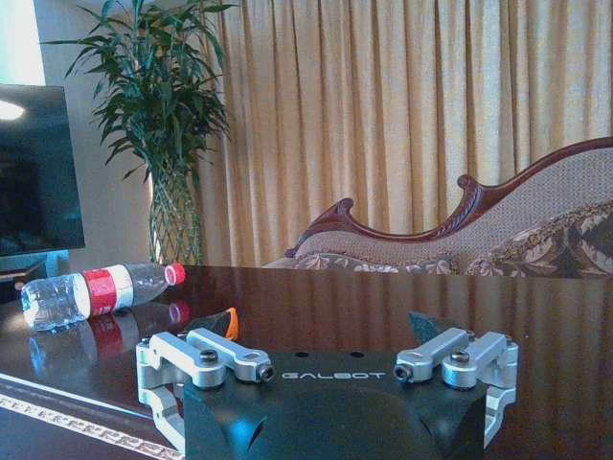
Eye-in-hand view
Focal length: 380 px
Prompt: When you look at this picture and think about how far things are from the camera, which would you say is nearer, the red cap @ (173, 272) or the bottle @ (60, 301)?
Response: The bottle.

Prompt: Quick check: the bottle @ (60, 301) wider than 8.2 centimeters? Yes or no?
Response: no

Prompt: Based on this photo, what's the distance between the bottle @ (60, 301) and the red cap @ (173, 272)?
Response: 16 centimeters

